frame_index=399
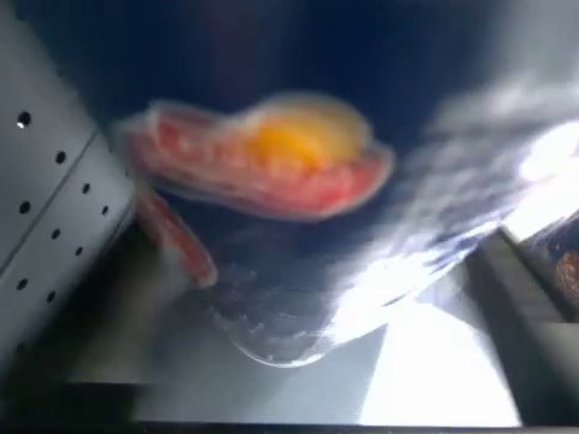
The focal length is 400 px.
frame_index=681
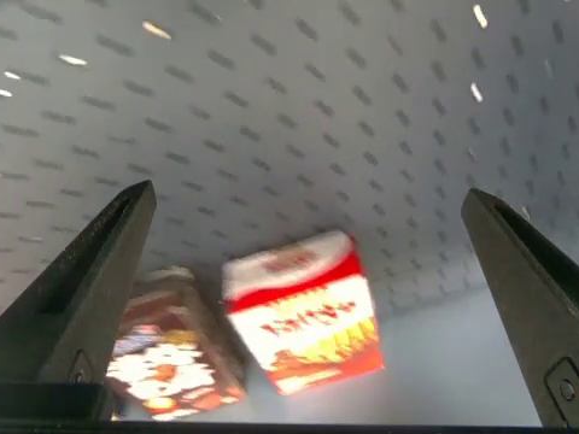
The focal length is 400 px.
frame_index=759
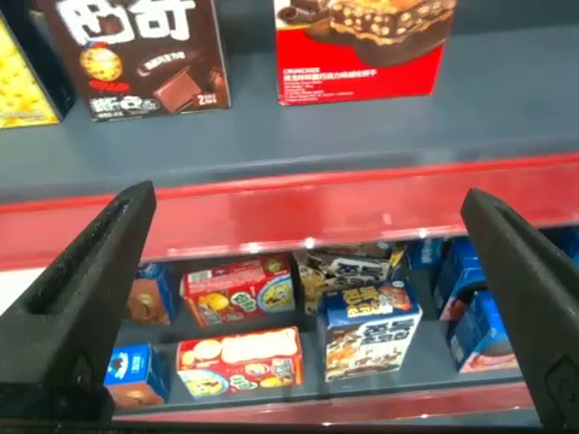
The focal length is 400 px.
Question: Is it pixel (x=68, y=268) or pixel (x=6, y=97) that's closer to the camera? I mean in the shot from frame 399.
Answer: It's pixel (x=6, y=97).

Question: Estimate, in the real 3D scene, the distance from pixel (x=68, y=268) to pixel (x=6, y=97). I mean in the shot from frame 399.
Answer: Just about 8.5 cm.

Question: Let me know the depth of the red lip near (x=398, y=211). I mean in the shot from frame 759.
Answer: The depth is 22.7 cm.

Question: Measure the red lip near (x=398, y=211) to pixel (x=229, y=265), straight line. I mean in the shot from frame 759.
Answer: approx 33.5 cm

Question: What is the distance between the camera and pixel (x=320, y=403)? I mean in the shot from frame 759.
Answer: Roughly 50.8 cm from the viewpoint.

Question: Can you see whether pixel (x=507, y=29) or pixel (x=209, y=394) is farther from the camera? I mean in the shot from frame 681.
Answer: Pixel (x=209, y=394), it's more distant.

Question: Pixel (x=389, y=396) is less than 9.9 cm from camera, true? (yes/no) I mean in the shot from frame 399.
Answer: No

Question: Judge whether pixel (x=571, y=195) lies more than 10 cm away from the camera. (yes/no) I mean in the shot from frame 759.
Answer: Yes

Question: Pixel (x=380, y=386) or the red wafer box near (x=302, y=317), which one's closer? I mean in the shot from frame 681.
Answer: Should be the red wafer box near (x=302, y=317).

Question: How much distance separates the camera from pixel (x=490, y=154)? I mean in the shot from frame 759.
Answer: Close to 22.0 cm.

